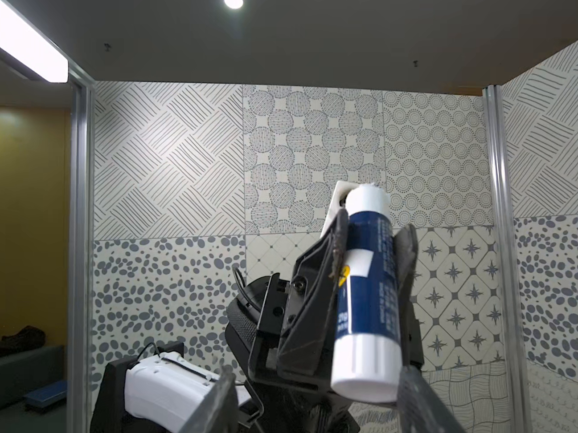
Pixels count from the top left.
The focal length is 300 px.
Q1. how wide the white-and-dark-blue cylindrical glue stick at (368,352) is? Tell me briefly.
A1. roughly 0.9 inches

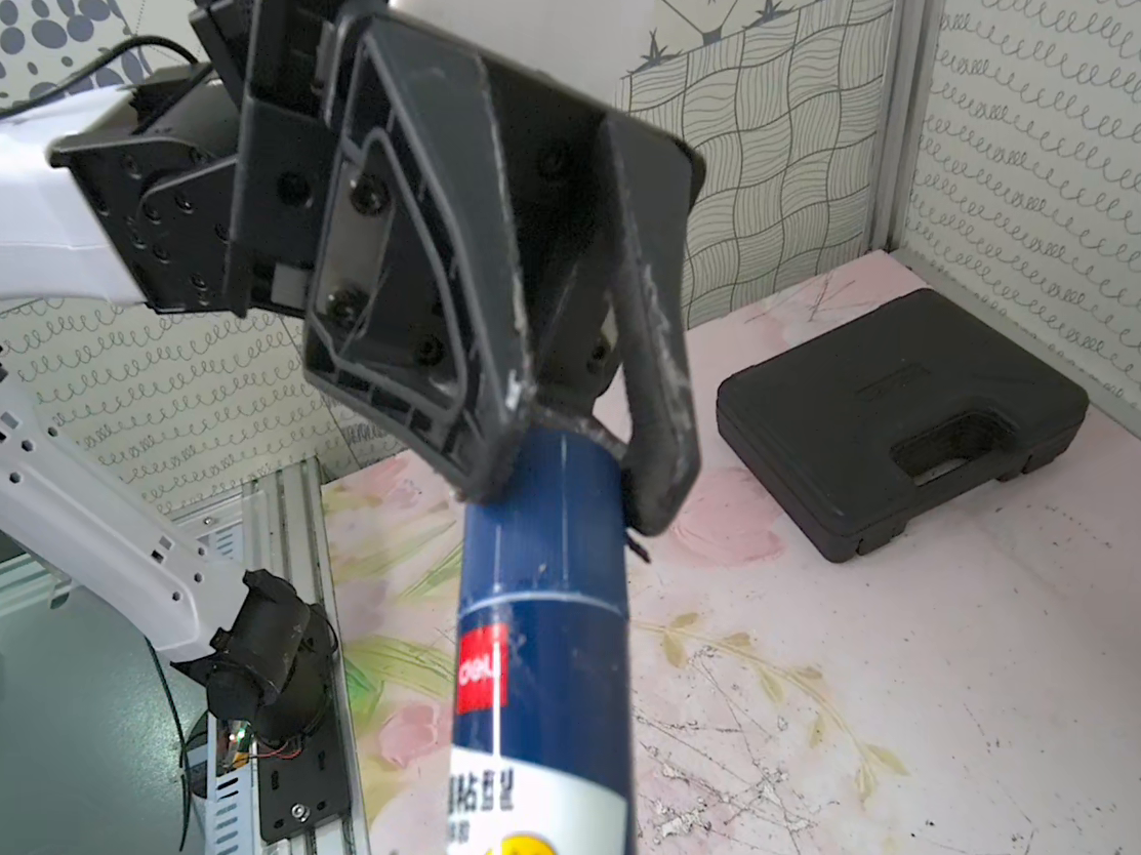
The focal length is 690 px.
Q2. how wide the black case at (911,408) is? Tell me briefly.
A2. roughly 9.4 inches

